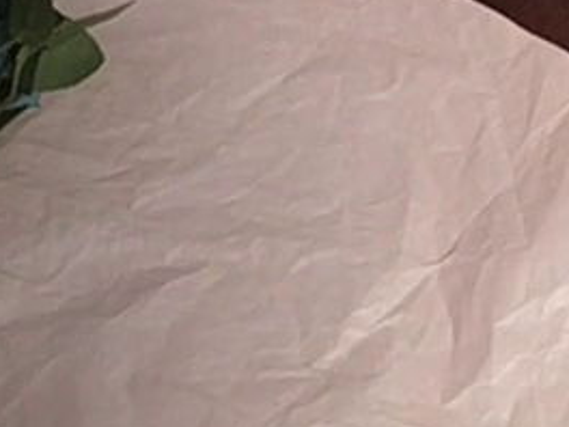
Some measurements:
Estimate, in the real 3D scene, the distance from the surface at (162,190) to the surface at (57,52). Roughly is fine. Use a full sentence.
The vector from the surface at (162,190) to the surface at (57,52) has a length of 82 millimeters.
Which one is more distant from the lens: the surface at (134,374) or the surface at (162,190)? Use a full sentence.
Looking at the surface at (134,374) and the surface at (162,190), the one further back is the surface at (162,190).
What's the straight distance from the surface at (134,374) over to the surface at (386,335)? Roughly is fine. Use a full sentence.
A straight line from the surface at (134,374) to the surface at (386,335) would be 92 millimeters long.
